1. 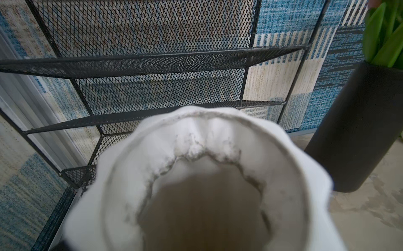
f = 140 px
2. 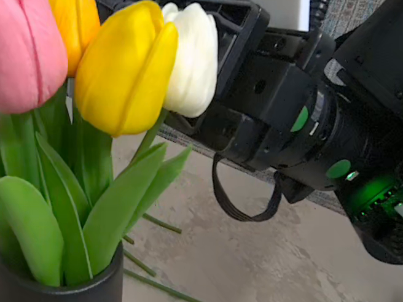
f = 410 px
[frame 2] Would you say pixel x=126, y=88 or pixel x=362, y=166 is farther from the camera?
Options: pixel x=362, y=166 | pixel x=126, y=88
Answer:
pixel x=362, y=166
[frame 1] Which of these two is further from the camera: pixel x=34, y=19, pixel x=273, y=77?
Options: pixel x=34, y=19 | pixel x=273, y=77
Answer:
pixel x=273, y=77
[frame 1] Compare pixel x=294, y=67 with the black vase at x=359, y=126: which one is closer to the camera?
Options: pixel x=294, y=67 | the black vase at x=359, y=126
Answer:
the black vase at x=359, y=126
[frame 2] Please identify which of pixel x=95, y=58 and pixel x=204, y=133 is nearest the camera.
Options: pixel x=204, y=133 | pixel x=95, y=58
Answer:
pixel x=95, y=58
